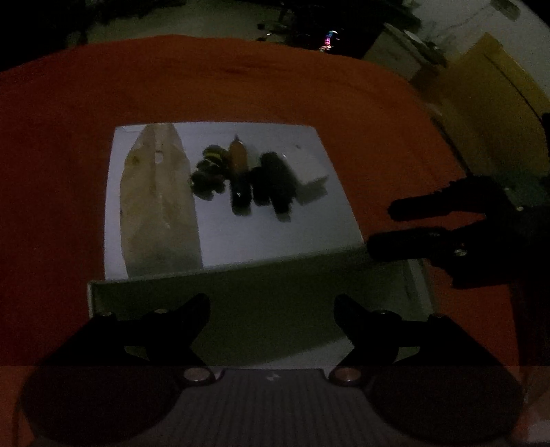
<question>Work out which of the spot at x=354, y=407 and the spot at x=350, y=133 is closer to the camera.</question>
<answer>The spot at x=354, y=407.</answer>
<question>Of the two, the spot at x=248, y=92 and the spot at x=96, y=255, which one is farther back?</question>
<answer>The spot at x=248, y=92.</answer>
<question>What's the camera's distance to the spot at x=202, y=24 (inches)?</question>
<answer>56.2 inches.</answer>
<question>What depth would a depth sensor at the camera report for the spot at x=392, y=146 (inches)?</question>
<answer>22.2 inches.</answer>
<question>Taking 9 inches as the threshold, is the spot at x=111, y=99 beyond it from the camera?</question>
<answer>Yes.</answer>
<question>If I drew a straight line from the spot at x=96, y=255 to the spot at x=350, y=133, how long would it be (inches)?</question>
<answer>21.3 inches.</answer>
